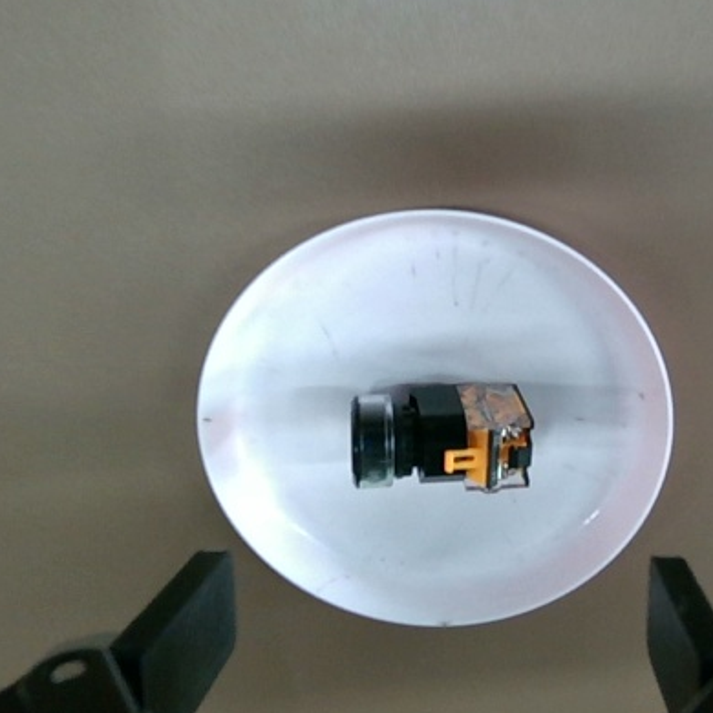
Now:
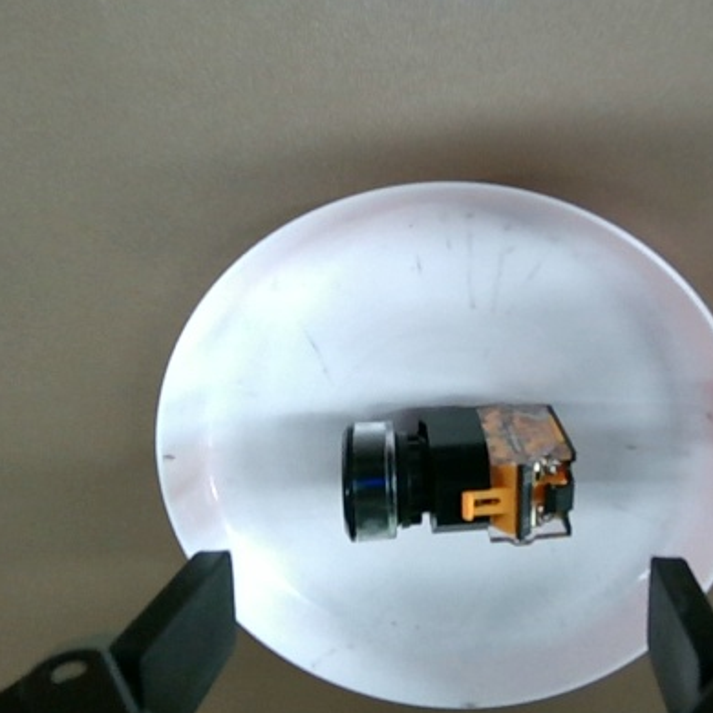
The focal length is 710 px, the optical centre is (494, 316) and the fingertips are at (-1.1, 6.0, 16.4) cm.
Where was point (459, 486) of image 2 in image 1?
[442, 446]
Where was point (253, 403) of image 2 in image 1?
[274, 376]
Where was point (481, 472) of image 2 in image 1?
[460, 436]
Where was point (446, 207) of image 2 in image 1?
[437, 226]
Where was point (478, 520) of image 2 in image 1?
[456, 473]
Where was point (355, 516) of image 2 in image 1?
[361, 468]
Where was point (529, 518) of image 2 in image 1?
[496, 472]
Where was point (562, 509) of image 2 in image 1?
[522, 465]
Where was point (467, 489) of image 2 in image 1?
[448, 448]
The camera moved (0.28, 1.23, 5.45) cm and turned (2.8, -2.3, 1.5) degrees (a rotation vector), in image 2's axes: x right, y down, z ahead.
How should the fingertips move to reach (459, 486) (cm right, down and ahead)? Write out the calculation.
Match in image 1: (442, 446)
Lens distortion: small
Corrected for the turn = (442, 446) rotated by (-2.8, 2.3, -1.5) degrees = (474, 483)
Disparity in x = 474 - 459 = 15 px
Pixels from centre = 474 - 494 = -20 px
Depth = (focal length * move right - pixels from centre * move ahead) / disparity = (710 * 0.28 - (-20) * 5.45) / 15 = (198.8 - (-109)) / 15 = 307.8 / 15 = 20.5 cm
Right of the camera = (x - centre x) * depth / focal length = (459 - 494) * 20.5 / 710 = -1.0 cm
Down from the camera = (y - centre y) * depth / focal length = (486 - 316) * 20.5 / 710 = 4.9 cm
Offset = (right, down, depth) - fingertips = (-1.0, 4.9, 20.5) - (-1.1, 6.0, 16.4) = (0.1, -1.1, 4.1) cm
Would closing now pinch that exact spot? no
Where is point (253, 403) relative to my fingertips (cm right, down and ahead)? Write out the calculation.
Match in image 1: (274, 376)
Lens distortion: small
Corrected for the turn = (274, 376) rotated by (-2.8, 2.3, -1.5) degrees = (306, 416)
Disparity in x = 306 - 253 = 53 px
Pixels from centre = 306 - 494 = -188 px
Depth = (focal length * move right - pixels from centre * move ahead) / disparity = (710 * 0.28 - (-188) * 5.45) / 53 = (198.8 - (-1024.6)) / 53 = 1223.4 / 53 = 23.1 cm
Right of the camera = (x - centre x) * depth / focal length = (253 - 494) * 23.1 / 710 = -7.8 cm
Down from the camera = (y - centre y) * depth / focal length = (403 - 316) * 23.1 / 710 = 2.8 cm
Offset = (right, down, depth) - fingertips = (-7.8, 2.8, 23.1) - (-1.1, 6.0, 16.4) = (-6.7, -3.2, 6.7) cm
Would closing now pinch that exact spot? no
